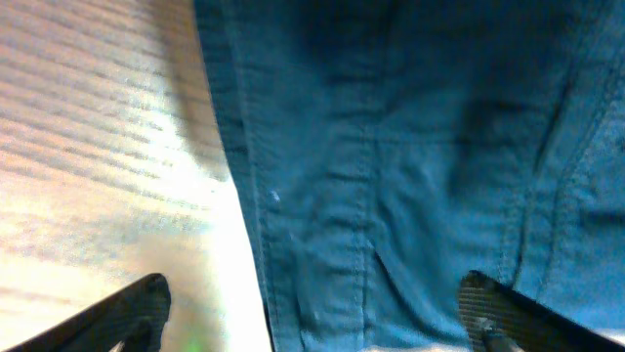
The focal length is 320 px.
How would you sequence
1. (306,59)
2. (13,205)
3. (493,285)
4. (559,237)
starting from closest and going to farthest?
(493,285)
(306,59)
(13,205)
(559,237)

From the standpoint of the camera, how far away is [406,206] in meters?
0.145

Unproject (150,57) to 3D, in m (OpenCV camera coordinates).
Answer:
(-0.055, -0.040, 0.105)

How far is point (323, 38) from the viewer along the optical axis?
105mm

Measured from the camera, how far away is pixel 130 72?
107mm

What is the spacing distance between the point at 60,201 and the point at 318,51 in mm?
122

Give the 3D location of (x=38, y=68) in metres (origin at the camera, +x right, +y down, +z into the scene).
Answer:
(-0.092, -0.036, 0.105)

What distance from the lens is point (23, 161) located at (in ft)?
0.396

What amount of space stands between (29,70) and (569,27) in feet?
0.603

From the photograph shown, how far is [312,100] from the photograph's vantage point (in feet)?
0.383

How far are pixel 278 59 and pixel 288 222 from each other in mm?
70

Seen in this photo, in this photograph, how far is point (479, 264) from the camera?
0.164 m

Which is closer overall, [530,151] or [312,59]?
[312,59]

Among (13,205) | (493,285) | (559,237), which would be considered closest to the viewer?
(493,285)

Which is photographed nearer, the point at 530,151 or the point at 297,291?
the point at 530,151

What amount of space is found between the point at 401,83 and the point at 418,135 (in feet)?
0.077

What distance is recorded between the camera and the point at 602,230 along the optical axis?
0.516ft

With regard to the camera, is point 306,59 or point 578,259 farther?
point 578,259

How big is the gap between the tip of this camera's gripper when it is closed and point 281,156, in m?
0.054

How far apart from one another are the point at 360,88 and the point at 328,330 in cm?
13.7

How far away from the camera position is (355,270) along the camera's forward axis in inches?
6.27

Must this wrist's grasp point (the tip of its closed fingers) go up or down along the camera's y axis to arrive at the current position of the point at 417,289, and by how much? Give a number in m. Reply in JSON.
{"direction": "down", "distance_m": 0.027}

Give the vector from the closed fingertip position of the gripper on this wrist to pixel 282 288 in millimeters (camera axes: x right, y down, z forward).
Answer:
(-16, 25, 70)

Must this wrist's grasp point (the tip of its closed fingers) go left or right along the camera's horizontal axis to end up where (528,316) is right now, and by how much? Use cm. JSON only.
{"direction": "right", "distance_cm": 4.6}

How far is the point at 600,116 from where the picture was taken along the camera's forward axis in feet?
0.413

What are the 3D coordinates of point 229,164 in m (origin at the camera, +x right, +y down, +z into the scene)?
(-0.034, -0.005, 0.126)

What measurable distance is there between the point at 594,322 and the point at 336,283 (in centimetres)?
17.0
